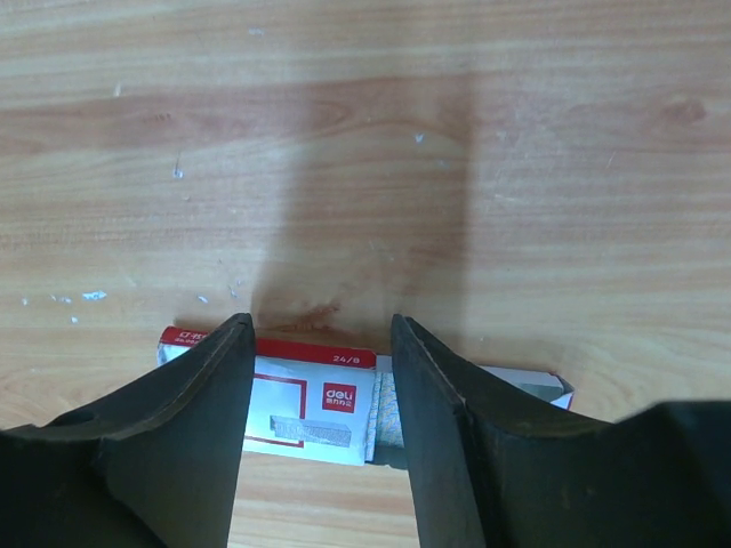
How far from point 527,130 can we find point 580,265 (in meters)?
0.041

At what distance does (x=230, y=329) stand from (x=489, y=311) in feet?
0.248

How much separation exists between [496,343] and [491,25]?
88mm

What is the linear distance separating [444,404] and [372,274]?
6.3cm

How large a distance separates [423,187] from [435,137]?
14 mm

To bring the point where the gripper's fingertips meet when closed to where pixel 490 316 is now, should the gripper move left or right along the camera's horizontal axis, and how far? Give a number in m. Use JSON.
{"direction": "right", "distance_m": 0.055}

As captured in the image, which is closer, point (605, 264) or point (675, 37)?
point (675, 37)

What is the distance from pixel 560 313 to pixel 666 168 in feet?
0.153

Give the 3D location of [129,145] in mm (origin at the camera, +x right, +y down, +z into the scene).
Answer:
(-68, -37, 136)

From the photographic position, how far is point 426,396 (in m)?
0.107

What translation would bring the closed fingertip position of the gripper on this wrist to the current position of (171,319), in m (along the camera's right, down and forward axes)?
(-0.046, -0.002, 0.009)

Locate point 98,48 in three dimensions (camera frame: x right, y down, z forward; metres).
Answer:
(-0.072, -0.061, 0.126)

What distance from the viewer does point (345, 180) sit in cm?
13.6

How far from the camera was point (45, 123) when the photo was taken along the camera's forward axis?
13.4 cm

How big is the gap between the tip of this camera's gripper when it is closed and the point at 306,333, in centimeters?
0.8

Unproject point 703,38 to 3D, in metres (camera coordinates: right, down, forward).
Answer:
(0.078, -0.055, 0.119)

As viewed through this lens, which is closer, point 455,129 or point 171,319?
point 455,129

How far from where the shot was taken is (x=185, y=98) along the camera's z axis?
5.11 inches

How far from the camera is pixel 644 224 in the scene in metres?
0.136

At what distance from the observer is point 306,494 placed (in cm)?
18.3

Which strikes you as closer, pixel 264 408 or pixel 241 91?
pixel 241 91

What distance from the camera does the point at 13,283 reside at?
0.156 metres

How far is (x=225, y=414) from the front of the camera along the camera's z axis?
10.6 centimetres

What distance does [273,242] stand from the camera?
14.5cm

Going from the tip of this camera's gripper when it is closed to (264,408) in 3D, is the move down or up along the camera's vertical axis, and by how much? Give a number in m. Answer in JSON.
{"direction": "down", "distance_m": 0.026}
